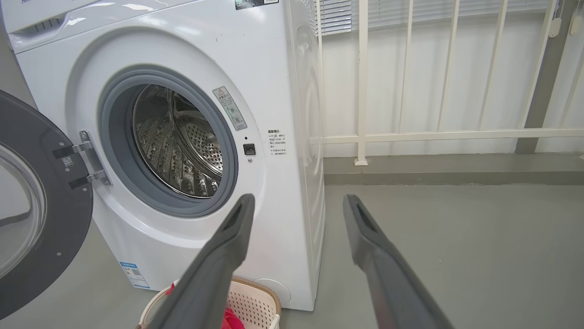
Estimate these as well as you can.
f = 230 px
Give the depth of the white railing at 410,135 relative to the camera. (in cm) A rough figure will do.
approx. 118cm
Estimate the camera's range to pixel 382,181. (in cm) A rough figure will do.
approx. 119cm
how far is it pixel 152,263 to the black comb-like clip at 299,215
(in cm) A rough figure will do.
not visible
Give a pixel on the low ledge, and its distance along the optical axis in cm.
456,171, 108cm
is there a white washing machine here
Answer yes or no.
yes
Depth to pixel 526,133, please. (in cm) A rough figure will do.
approx. 105cm
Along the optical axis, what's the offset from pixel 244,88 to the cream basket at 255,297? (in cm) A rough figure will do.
approx. 16cm
